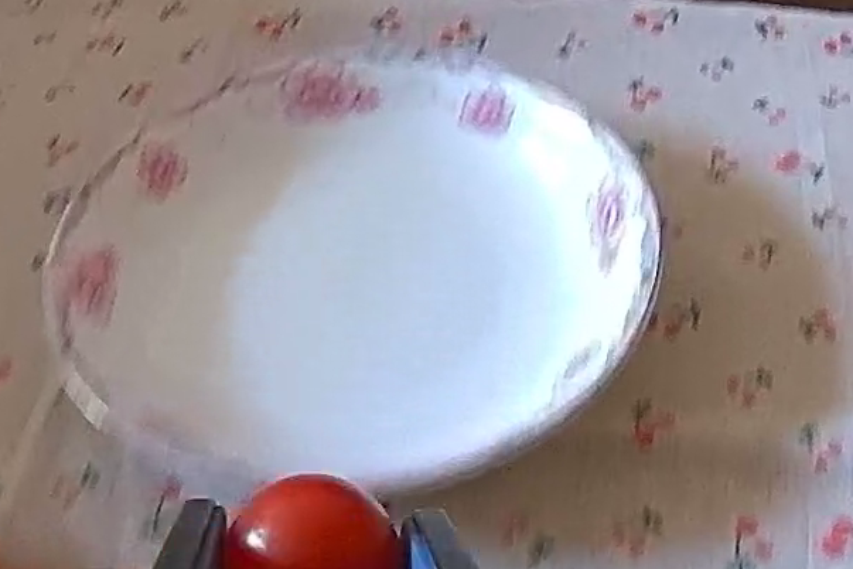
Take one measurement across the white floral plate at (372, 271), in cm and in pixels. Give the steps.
Real size ≈ 18.2 cm
Edges: (46, 262), (653, 286)
Size in the image = √((653 - 46)² + (286 - 262)²) = 607 px
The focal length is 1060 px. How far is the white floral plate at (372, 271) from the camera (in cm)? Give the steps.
Depth = focal length · real size / size in the image = 1060 · 18.2 / 607 = 31.8 cm
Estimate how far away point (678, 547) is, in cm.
26.5
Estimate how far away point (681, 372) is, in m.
0.302
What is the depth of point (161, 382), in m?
0.312
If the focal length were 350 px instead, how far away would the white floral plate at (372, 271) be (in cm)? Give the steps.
Depth = focal length · real size / size in the image = 350 · 18.2 / 607 = 10.5 cm
